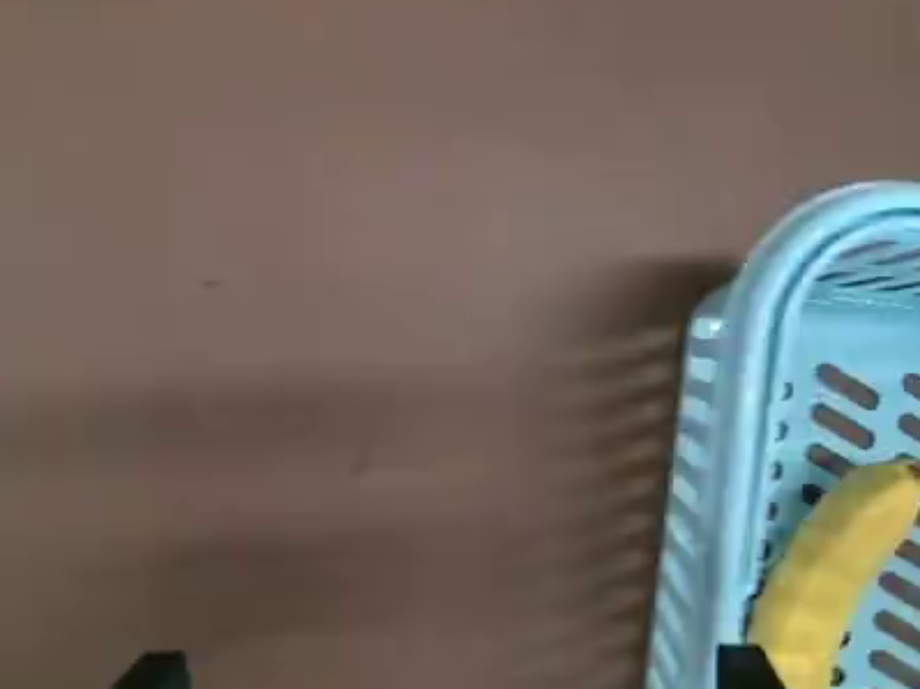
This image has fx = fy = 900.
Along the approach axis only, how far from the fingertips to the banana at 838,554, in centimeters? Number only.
19.6

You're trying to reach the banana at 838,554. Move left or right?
right

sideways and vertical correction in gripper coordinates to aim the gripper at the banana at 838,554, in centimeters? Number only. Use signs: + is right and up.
13.9, -5.4

